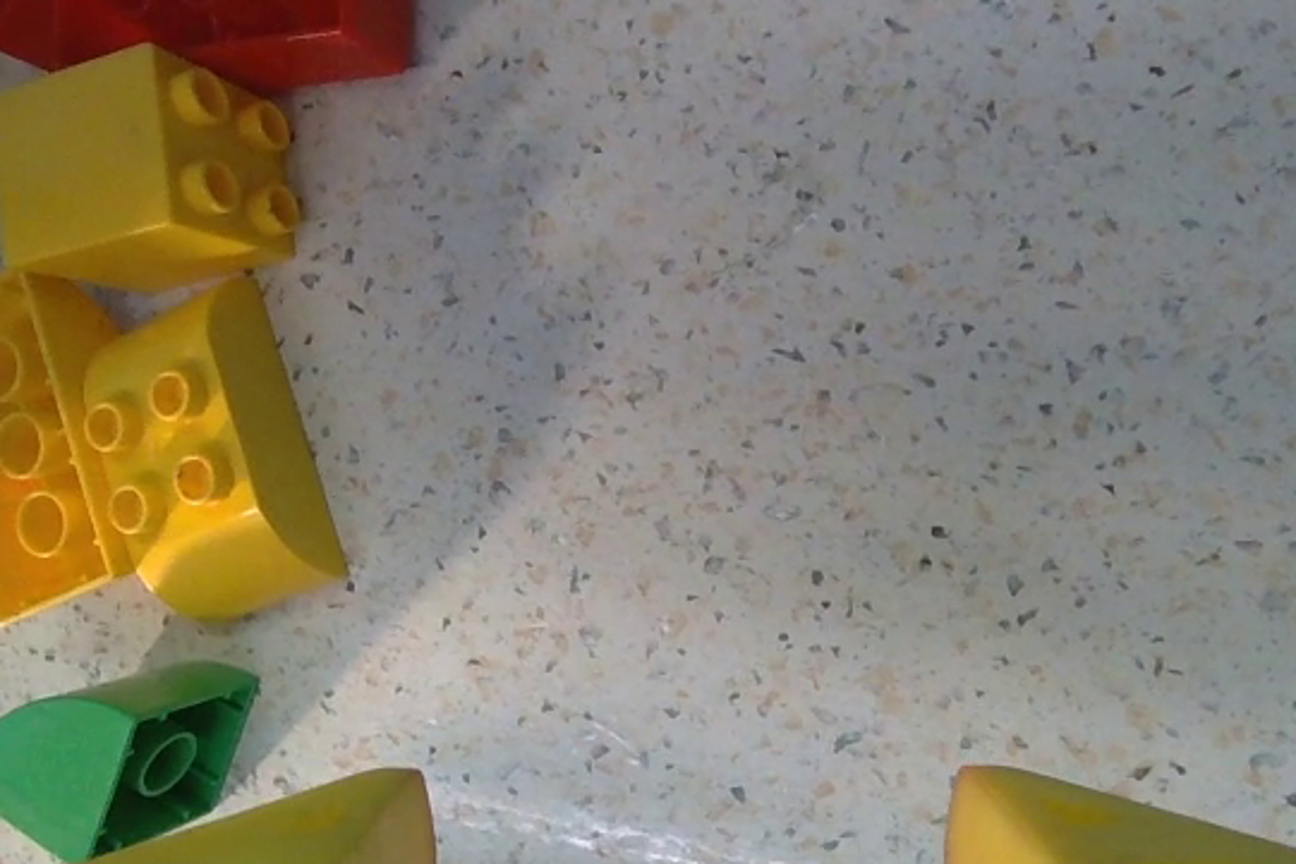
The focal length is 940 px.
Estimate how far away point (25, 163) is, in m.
0.164
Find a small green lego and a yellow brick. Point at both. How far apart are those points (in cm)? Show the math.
Small green lego: pixel (104, 769), depth ≈ 16.2 cm
Yellow brick: pixel (140, 173), depth ≈ 15.7 cm
Offset across the image ≈ 10.3 cm
Depth offset = 16.2 − 15.7 = 0.5 cm
Distance = √(offset across the image² + depth offset²) = √(10.3² + 0.5²) = 10.3 cm
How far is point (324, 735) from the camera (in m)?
0.186
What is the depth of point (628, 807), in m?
0.168
